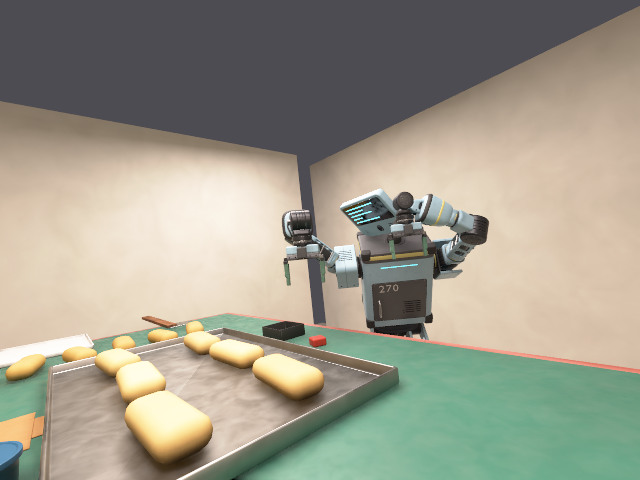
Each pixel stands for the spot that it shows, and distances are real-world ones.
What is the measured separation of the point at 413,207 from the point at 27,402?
1306 millimetres

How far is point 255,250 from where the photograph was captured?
3.461m

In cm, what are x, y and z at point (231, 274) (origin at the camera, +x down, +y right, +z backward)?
(36.5, -93.7, -324.2)

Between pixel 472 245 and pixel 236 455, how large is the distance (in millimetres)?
1141

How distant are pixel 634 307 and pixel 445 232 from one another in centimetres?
139.2

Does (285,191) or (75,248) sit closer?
(75,248)

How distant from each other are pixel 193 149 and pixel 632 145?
139.71 inches

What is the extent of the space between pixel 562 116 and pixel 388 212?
1.962 meters

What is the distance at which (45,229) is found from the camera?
232.5 centimetres

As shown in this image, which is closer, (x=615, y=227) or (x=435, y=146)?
(x=615, y=227)

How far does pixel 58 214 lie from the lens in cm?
238.5

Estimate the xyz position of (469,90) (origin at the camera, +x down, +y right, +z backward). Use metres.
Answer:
(-1.357, 1.357, -2.779)

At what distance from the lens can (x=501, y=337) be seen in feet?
8.695

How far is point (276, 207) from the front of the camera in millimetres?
3716

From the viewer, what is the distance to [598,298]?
2.167 metres

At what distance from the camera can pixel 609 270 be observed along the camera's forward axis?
211.9 cm

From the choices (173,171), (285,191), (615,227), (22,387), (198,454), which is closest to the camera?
(198,454)

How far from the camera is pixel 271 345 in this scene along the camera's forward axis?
107.8cm

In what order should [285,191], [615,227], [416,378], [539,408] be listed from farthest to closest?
[285,191], [615,227], [416,378], [539,408]

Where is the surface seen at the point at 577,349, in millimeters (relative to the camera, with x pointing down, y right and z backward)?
(810, 1904, -2265)

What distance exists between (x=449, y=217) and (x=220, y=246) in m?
2.559

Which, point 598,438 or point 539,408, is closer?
point 598,438

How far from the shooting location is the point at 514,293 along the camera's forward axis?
8.410 ft
